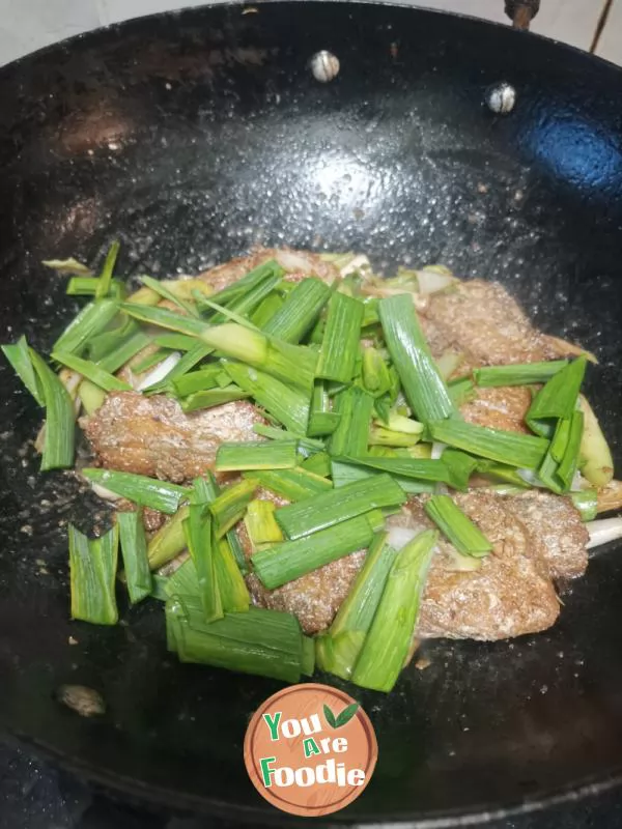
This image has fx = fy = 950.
the sliced green leek at (396, 617) maximum length ... 6.0 centimetres
